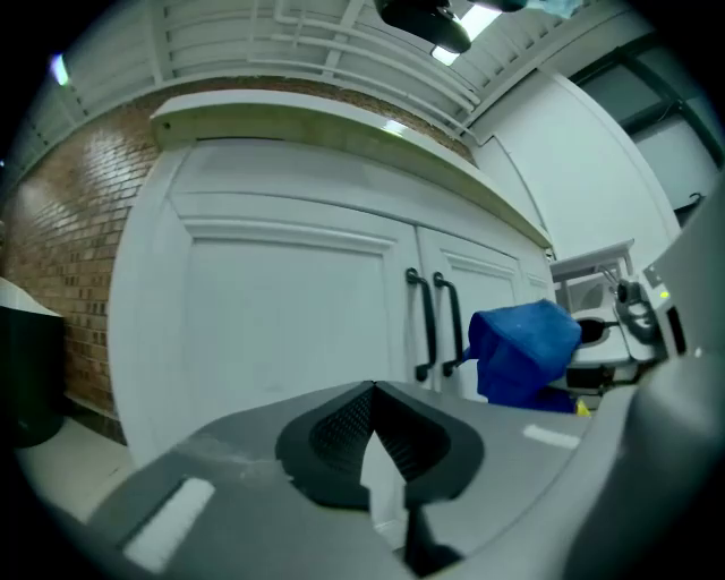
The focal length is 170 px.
The distance from the cloth at x=522, y=349 to the spot at pixel x=318, y=325 is 6.4 inches.
The distance from the spot at pixel x=389, y=347 to the spot at pixel x=431, y=222 is 6.7 inches.
The distance from the spot at pixel x=307, y=172 to the spot at pixel x=421, y=315 is 8.0 inches.
